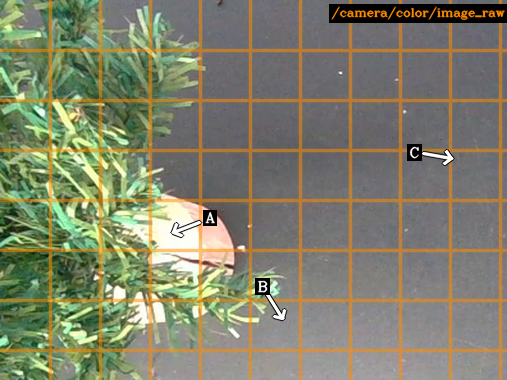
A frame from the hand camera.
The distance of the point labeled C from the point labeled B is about 162 millimeters.
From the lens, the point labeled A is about 323 millimeters away.
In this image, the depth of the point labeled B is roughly 359 millimeters.
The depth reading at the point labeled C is 332 millimeters.
